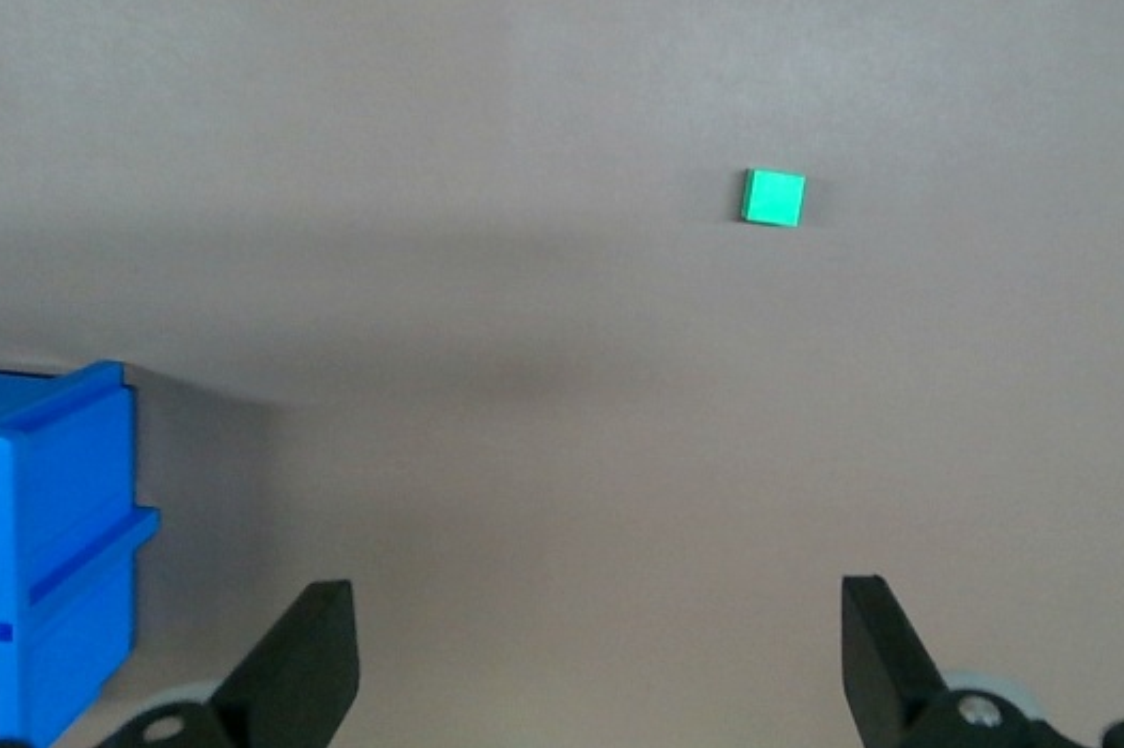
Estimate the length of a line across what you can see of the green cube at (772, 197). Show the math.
True size ≈ 4.1 cm
Edges: (744, 193), (803, 202)
Apparent size = √((803 − 744)² + (202 − 193)²) = 60 px
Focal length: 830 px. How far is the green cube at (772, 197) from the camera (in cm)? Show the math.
Depth = focal length × true size / apparent size = 830 × 4.1 / 60 = 56.7 cm
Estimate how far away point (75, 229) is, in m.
0.604
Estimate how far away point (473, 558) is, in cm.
65.9
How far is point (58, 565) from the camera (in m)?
0.536
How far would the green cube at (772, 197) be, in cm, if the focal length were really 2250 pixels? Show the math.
Depth = focal length × true size / apparent size = 2250 × 4.1 / 60 = 153.8 cm
